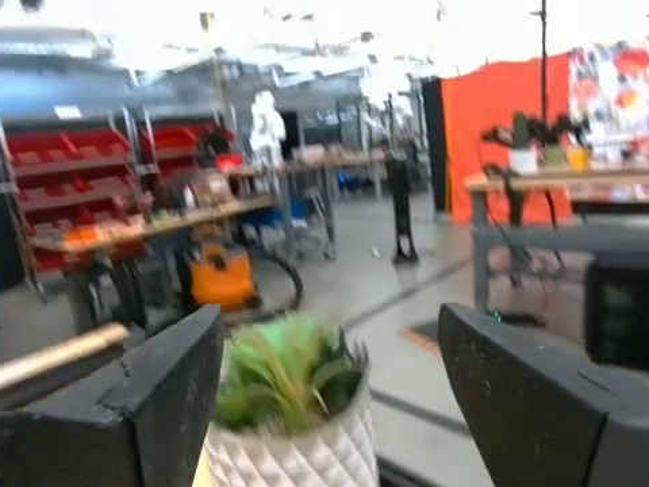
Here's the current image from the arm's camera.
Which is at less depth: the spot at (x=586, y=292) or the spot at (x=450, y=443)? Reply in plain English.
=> the spot at (x=450, y=443)
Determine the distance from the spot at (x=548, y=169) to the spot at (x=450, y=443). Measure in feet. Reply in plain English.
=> 5.0ft
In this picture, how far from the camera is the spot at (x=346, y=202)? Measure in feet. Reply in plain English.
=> The spot at (x=346, y=202) sits about 20.5ft away.
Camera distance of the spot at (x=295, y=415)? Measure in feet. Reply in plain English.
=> 0.9ft, roughly.
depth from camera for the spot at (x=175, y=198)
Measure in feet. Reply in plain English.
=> The spot at (x=175, y=198) sits about 11.4ft away.
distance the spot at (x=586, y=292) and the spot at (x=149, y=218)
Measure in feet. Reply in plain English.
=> Around 9.1ft.
